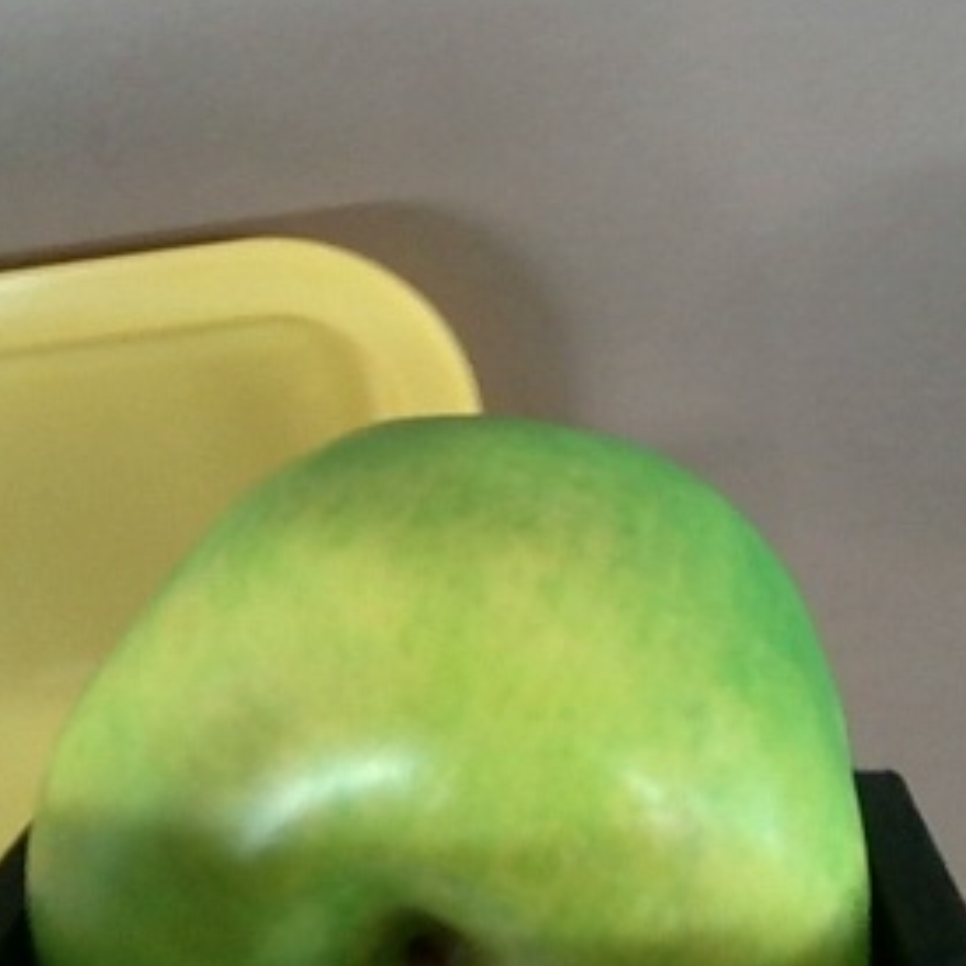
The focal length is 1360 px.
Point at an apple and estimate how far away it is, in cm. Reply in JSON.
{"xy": [442, 841], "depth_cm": 10.5}
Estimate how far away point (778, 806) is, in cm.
11.1
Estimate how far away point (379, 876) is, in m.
0.11
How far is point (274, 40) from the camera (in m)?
0.26
